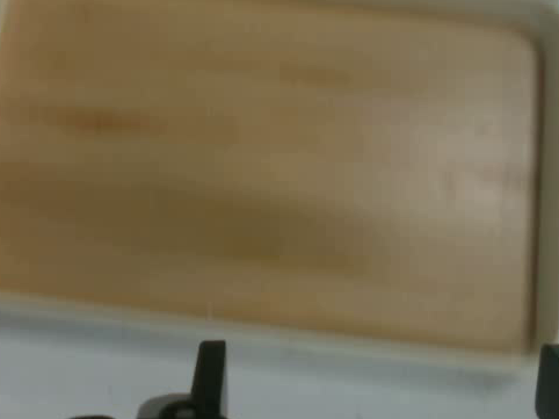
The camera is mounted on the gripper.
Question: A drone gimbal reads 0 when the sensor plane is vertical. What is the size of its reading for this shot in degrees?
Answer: 73

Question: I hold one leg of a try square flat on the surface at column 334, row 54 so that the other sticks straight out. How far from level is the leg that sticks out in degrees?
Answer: 89

